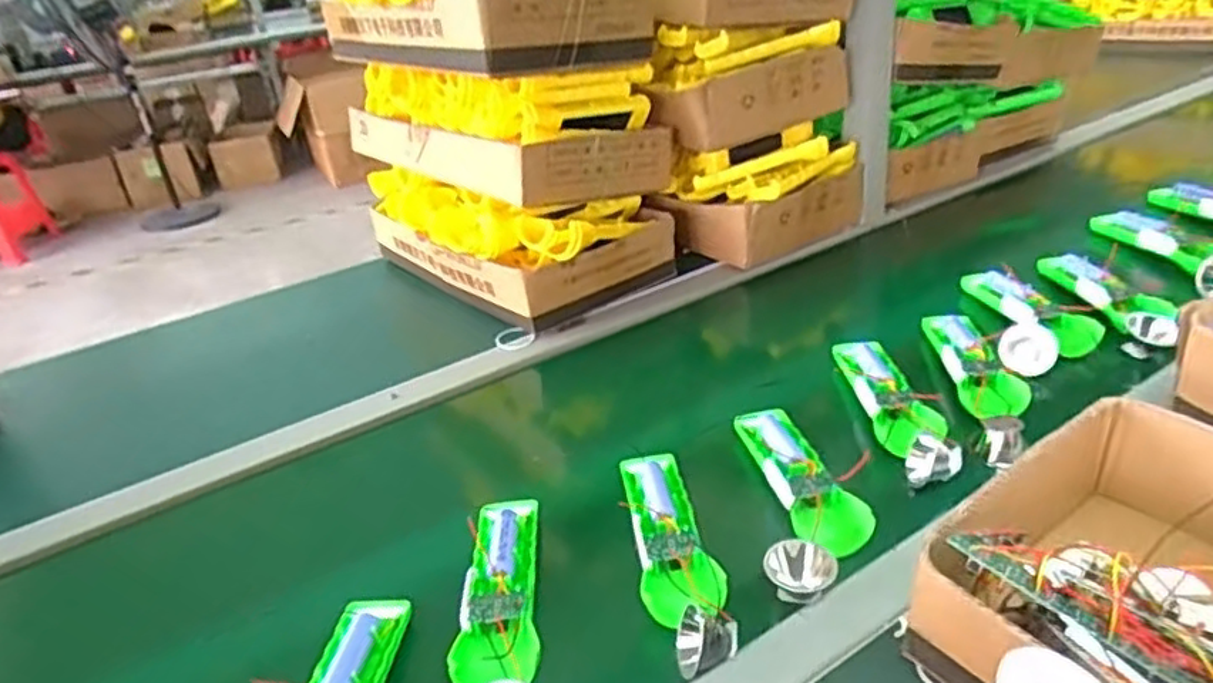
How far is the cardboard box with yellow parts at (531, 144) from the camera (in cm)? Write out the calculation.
Opposite edges: (349, 132), (672, 144)
Actual size ≈ 38.9 cm
Size in pixels = sqrt((672 - 349)^2 + (144 - 132)^2) = 323 px
Focal length ≈ 810 px
Depth = focal length * actual size / size in pixels = 810 * 38.9 / 323 = 97.6 cm
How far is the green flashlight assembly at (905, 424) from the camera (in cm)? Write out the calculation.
Opposite edges: (865, 340), (943, 481)
Actual size ≈ 13.3 cm
Size in pixels = sqrt((943 - 865)^2 + (481 - 340)^2) = 161 px
Depth = focal length * actual size / size in pixels = 810 * 13.3 / 161 = 66.9 cm
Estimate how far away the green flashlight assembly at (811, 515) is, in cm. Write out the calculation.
Opposite edges: (770, 408), (811, 603)
Actual size ≈ 14.3 cm
Size in pixels = sqrt((811 - 770)^2 + (603 - 408)^2) = 199 px
Depth = focal length * actual size / size in pixels = 810 * 14.3 / 199 = 58.2 cm
